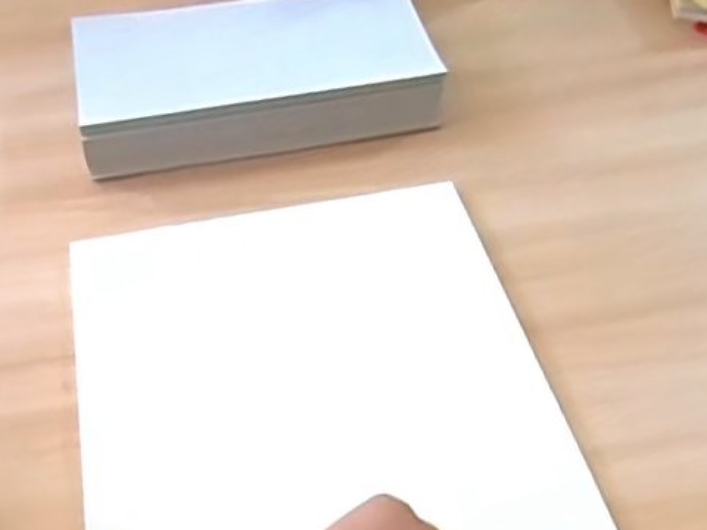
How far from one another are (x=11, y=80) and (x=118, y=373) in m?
0.300

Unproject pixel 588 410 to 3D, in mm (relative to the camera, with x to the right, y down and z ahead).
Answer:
(129, 80, 492)

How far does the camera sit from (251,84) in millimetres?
626

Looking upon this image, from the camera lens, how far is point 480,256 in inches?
22.14

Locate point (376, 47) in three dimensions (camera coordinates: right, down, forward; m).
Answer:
(0.016, -0.162, 0.646)

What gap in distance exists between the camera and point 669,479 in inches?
18.82

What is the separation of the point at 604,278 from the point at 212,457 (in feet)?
0.868

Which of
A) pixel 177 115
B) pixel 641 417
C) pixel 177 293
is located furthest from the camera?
pixel 177 115

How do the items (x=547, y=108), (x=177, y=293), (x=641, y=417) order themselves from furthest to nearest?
(x=547, y=108) → (x=177, y=293) → (x=641, y=417)

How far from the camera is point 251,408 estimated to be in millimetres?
507

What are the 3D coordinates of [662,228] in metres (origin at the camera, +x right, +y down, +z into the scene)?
(0.201, -0.024, 0.587)

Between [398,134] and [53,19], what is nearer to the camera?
[398,134]

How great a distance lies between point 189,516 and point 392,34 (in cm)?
38.2

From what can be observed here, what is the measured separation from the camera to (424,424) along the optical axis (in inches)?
19.88

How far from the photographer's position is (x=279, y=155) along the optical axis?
641mm

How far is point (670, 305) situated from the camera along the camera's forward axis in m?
0.544

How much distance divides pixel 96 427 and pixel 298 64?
30.8cm

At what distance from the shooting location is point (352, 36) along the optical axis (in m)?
0.653

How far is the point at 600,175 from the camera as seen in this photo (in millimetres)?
622

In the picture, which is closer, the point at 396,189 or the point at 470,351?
the point at 470,351

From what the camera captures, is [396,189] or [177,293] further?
[396,189]

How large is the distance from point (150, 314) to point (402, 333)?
15.8cm

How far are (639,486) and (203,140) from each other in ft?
1.185
